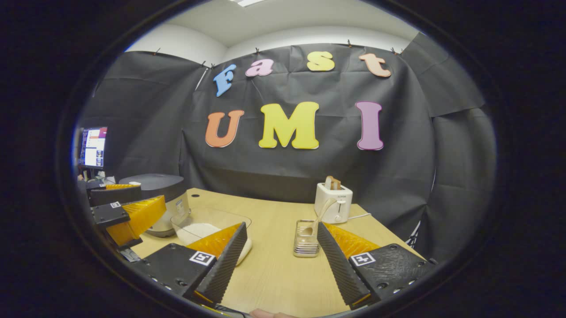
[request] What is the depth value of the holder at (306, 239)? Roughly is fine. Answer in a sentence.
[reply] The holder at (306, 239) has a depth from the camera of 34 centimetres.
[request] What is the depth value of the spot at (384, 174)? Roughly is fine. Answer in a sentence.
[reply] The spot at (384, 174) has a depth from the camera of 67 centimetres.
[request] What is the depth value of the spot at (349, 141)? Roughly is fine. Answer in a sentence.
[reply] The spot at (349, 141) has a depth from the camera of 69 centimetres.
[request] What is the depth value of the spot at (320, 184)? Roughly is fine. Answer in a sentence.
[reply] The spot at (320, 184) has a depth from the camera of 70 centimetres.
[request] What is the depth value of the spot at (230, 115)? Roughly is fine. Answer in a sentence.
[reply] The spot at (230, 115) has a depth from the camera of 93 centimetres.
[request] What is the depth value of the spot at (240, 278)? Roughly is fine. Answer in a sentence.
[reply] The spot at (240, 278) has a depth from the camera of 24 centimetres.
